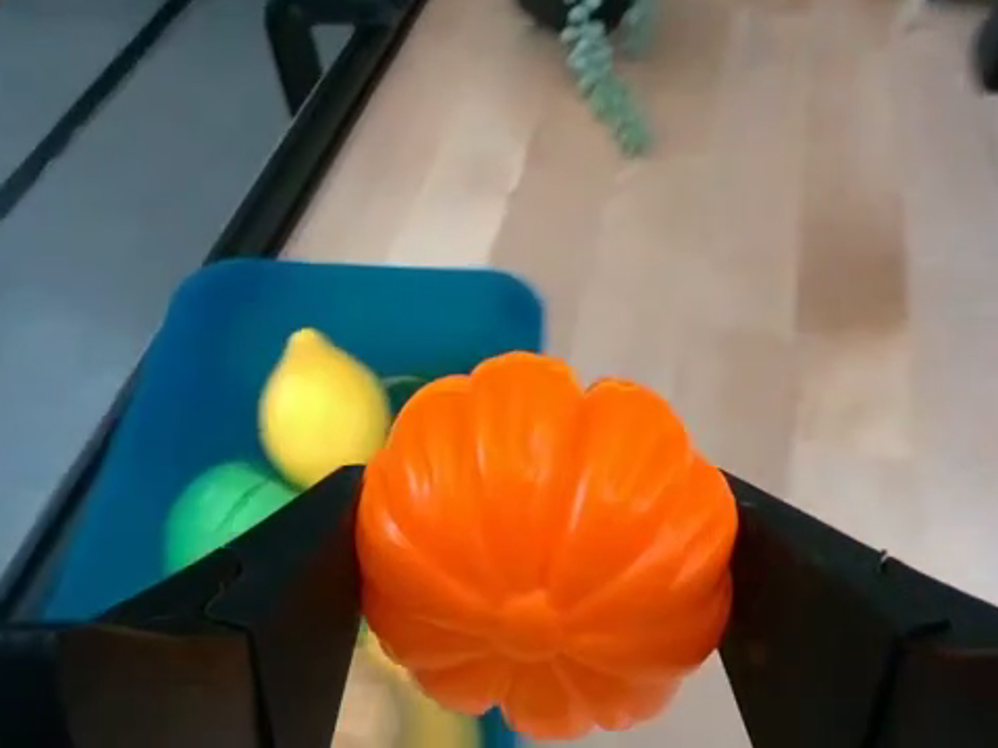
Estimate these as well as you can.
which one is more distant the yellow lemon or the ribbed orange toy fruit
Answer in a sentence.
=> Of the yellow lemon and the ribbed orange toy fruit, the camera is farther from the yellow lemon.
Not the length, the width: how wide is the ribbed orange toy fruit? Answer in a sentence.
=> Side to side, the width of the ribbed orange toy fruit is about 4.7 cm.
